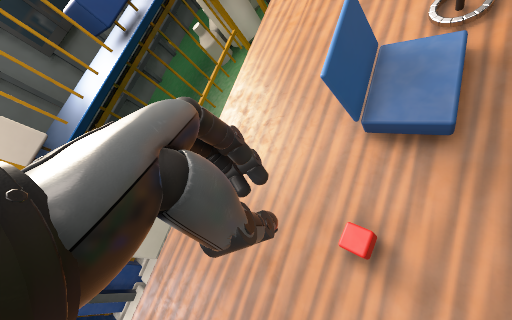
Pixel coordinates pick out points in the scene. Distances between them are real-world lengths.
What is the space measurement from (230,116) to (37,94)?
3009mm

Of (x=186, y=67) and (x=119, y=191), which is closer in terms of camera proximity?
(x=119, y=191)

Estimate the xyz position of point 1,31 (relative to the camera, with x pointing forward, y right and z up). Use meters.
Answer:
(2.381, -2.655, 1.340)

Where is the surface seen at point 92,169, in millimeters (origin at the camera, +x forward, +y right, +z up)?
(60, -43, -3)

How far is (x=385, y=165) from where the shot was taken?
0.481 meters

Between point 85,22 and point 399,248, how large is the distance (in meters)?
2.117

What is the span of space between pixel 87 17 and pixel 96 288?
2.016 m

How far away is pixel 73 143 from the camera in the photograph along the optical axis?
74 mm

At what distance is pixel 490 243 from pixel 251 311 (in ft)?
1.494

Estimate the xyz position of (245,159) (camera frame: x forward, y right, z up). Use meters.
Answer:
(0.176, -0.008, 0.000)

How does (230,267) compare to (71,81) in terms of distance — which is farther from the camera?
(71,81)

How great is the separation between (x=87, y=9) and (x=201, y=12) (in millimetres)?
3033

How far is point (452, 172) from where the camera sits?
0.414m

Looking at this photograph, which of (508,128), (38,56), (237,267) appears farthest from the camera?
(38,56)

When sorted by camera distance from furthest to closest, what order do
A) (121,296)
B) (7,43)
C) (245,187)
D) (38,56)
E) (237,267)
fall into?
(38,56)
(7,43)
(121,296)
(237,267)
(245,187)

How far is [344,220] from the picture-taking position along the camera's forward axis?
48.1 centimetres

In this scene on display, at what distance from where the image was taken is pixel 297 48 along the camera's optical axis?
796 millimetres

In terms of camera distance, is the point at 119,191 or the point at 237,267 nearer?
the point at 119,191

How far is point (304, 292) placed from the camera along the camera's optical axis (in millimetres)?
467

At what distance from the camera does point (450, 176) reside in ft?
1.355

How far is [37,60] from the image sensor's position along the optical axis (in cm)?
260.9

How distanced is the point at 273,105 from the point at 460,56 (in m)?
0.455

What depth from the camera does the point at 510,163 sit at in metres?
0.376
